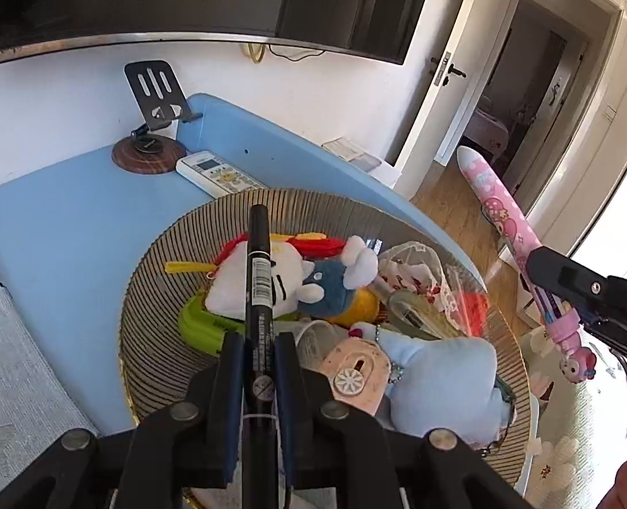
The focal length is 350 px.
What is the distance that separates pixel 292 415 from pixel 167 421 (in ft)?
0.099

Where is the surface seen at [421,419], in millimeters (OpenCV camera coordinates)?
(57, 82, 157)

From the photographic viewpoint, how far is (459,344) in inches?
6.33

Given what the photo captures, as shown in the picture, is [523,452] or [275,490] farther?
[523,452]

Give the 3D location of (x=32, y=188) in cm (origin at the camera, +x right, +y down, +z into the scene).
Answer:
(-28.2, -6.9, 27.0)

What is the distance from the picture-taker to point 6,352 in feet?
0.517

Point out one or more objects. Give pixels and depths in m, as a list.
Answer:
- blue desk (55, 236): 0.244 m
- white remote (218, 173): 0.367 m
- black marker (258, 293): 0.131 m
- phone stand (153, 110): 0.322 m
- ribbed round bowl (153, 276): 0.181 m
- pink pen (504, 213): 0.169 m

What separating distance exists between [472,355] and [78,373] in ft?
0.746

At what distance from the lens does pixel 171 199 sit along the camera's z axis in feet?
1.094

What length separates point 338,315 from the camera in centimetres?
19.6

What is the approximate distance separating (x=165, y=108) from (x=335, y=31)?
0.298 m

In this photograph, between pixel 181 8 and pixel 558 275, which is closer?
pixel 558 275

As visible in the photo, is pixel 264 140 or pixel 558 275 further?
pixel 264 140

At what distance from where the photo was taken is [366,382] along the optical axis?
156 mm

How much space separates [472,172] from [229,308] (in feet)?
0.498

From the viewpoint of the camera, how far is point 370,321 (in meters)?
0.218

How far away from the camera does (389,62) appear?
0.721 m

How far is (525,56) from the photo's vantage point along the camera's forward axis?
3.674m
